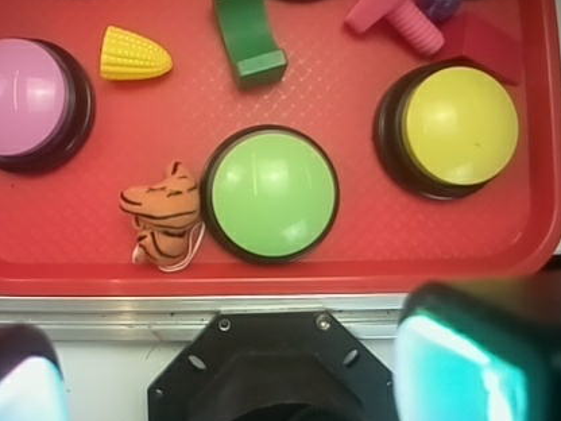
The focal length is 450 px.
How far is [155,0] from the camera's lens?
0.916ft

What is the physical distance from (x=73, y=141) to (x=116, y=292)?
9.7 cm

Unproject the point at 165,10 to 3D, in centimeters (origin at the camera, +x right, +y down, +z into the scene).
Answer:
(-7.5, -13.1, 28.0)

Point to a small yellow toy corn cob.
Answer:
[134, 54]

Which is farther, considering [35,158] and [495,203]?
[495,203]

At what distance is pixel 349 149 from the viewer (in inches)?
11.54

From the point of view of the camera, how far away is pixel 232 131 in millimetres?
285

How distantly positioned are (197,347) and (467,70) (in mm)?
235

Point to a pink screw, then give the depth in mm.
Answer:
(401, 10), 271 mm

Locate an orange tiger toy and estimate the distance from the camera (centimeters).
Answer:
[165, 215], 24.0 centimeters

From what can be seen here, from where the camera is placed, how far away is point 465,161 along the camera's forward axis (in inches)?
10.73

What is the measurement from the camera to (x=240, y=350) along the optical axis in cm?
27.1

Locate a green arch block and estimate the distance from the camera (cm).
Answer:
(246,27), 27.4 cm

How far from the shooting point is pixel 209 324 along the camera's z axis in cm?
27.4

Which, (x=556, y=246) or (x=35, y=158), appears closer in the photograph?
(x=35, y=158)

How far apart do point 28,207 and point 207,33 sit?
0.162 meters

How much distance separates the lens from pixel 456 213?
0.301 m

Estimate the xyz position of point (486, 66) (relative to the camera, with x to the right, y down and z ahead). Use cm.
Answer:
(13.7, -9.5, 30.0)

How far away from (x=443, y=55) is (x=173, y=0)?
18.1 cm

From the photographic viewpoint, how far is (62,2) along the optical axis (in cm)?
27.2

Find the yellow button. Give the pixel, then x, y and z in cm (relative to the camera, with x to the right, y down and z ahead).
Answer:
(457,126), at (10.6, -5.0, 27.1)

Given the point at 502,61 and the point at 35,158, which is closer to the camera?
the point at 35,158

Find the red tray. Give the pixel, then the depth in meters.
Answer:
(82, 248), 0.275 meters
